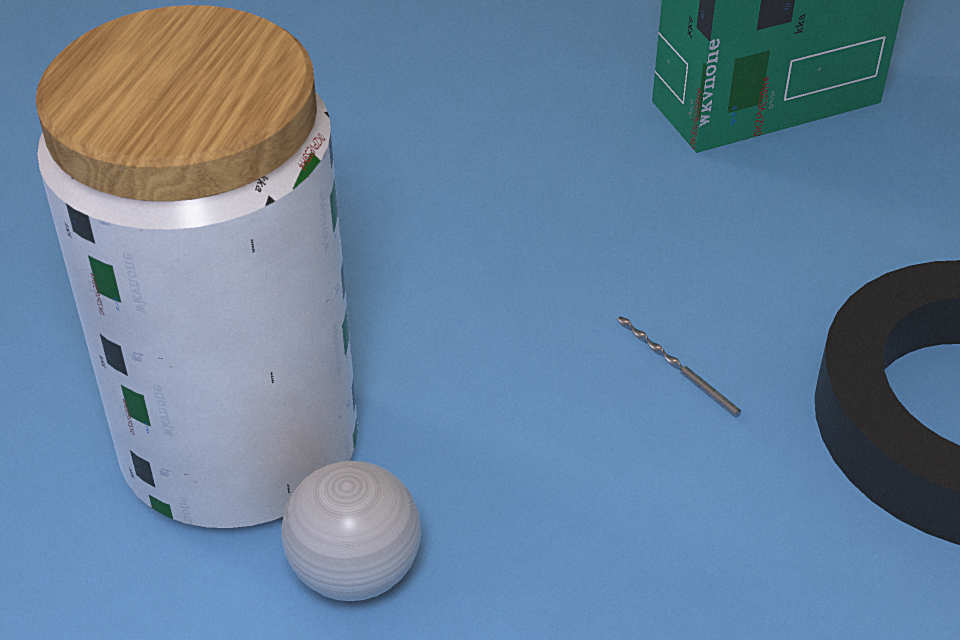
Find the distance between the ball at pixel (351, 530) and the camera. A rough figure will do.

Roughly 429 millimeters from the viewpoint.

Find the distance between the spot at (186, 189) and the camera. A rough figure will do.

Roughly 378 millimeters from the viewpoint.

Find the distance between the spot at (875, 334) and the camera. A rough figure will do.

Roughly 508 millimeters from the viewpoint.

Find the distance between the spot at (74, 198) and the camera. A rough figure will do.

Roughly 389 millimeters from the viewpoint.

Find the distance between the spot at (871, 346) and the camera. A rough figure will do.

Roughly 503 millimeters from the viewpoint.

